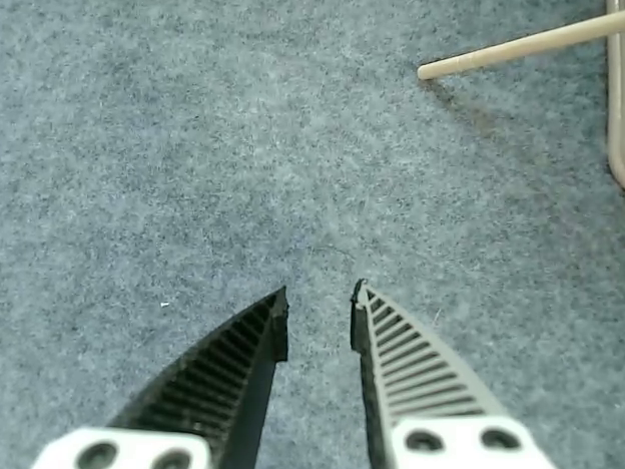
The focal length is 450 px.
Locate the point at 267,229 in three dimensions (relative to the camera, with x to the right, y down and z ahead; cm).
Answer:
(-1.7, -0.2, 17.3)

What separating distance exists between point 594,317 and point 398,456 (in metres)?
0.112

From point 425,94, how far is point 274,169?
6.4 centimetres

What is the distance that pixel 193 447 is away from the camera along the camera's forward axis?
72 millimetres

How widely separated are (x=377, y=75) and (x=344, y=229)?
0.063 m

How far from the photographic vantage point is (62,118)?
200 millimetres

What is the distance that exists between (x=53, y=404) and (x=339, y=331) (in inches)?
4.46

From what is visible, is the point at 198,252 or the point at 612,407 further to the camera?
the point at 198,252

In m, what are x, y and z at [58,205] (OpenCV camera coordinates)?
(-0.107, -0.012, 0.192)

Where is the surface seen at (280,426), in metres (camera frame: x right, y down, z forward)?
(-0.011, 0.066, 0.157)

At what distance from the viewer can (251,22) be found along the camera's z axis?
194 mm

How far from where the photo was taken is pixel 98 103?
19.9 centimetres

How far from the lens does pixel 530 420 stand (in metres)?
0.144

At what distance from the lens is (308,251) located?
0.168 meters

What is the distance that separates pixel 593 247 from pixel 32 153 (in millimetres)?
225

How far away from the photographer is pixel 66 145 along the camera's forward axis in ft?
0.648

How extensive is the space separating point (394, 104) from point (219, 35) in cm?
8.2

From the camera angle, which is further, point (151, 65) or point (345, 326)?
point (151, 65)

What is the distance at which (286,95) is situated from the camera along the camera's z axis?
0.184 m

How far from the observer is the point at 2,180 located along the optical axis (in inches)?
7.82

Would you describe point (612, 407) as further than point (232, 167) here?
No
